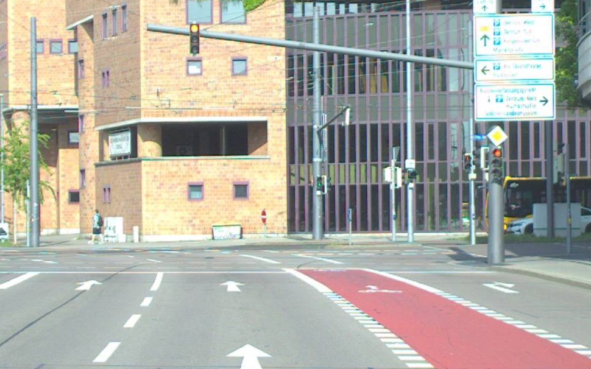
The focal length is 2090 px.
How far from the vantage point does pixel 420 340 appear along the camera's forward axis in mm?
24692

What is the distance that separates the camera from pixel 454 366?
20.3 m

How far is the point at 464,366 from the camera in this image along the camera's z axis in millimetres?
20361

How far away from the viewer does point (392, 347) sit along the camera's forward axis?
2312cm

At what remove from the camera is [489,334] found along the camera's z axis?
85.3ft
